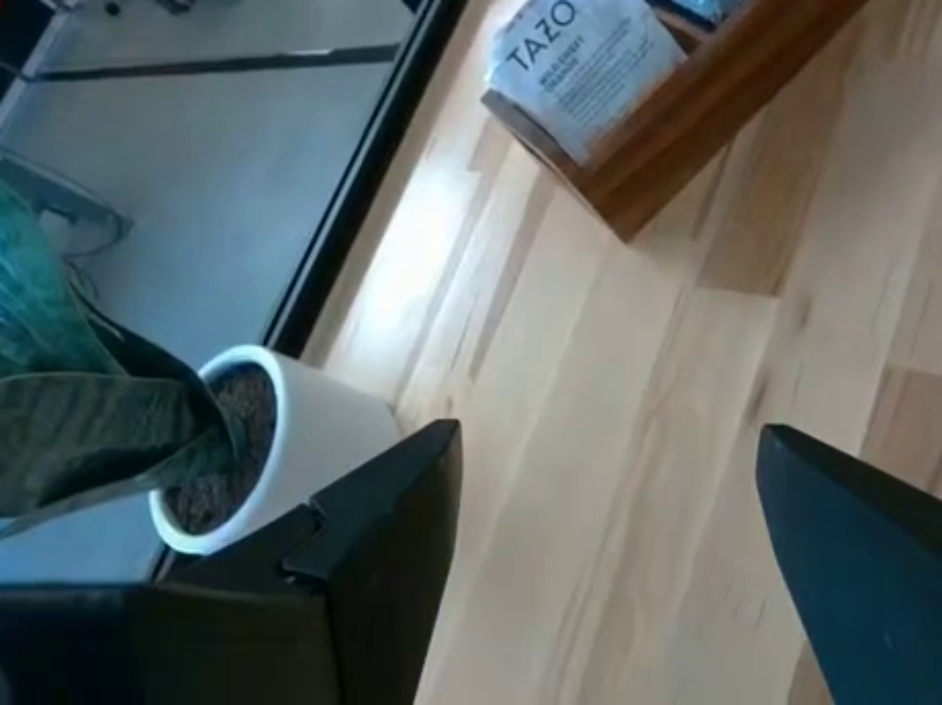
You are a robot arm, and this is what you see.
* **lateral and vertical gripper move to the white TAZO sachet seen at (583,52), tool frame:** left by 2 mm and up by 76 mm
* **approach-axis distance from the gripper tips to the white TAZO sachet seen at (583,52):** 206 mm
